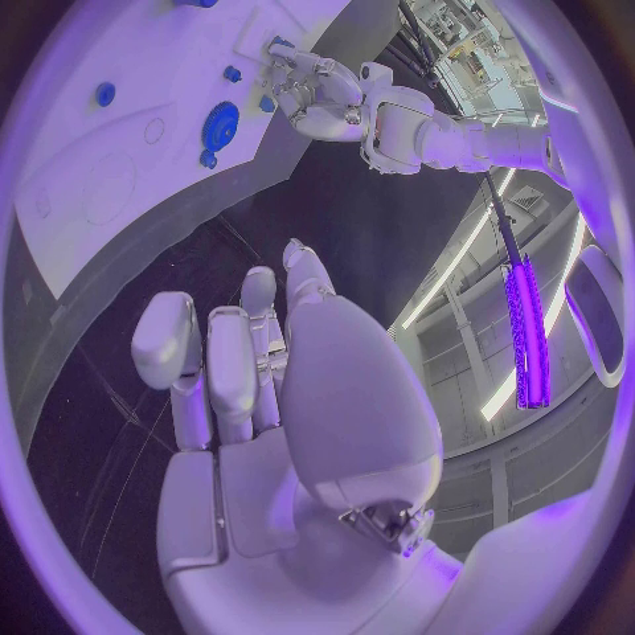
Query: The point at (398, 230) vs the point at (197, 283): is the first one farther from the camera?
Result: yes
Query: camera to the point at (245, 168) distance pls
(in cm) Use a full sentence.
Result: The distance between the camera and the point at (245, 168) comes out to 34 cm.
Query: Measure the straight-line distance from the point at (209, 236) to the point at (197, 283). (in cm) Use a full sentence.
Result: The point at (209, 236) and the point at (197, 283) are 23 cm apart.
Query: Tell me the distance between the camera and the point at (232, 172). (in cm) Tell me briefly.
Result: The depth of the point at (232, 172) is 31 cm.
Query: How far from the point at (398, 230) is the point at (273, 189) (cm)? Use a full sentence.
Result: The estimated distance from the point at (398, 230) to the point at (273, 189) is 86 cm.
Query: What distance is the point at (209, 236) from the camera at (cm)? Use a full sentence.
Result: Measured from the camera, the point at (209, 236) is 83 cm away.
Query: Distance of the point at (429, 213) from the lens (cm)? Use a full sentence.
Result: The distance between the camera and the point at (429, 213) comes out to 103 cm.
